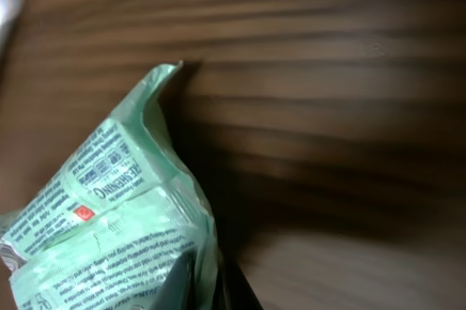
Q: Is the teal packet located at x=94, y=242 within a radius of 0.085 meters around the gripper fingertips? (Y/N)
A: Y.
